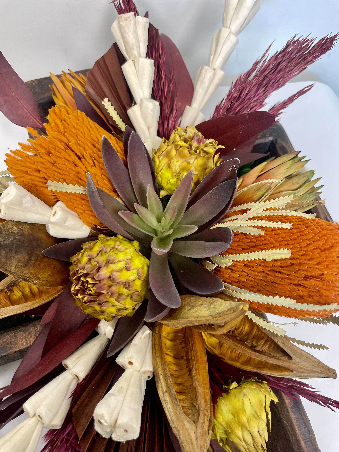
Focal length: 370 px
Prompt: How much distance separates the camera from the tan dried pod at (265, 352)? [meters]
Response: Approximately 0.274 m.

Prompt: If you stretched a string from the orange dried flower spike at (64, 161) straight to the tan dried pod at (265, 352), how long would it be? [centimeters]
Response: The distance is about 21.4 cm.

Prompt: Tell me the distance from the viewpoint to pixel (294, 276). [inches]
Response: About 10.8 in from the camera.

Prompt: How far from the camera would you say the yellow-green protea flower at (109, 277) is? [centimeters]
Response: It's 26.0 cm away.

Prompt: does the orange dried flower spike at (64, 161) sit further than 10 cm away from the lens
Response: Yes.

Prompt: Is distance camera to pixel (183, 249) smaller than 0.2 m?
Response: No.

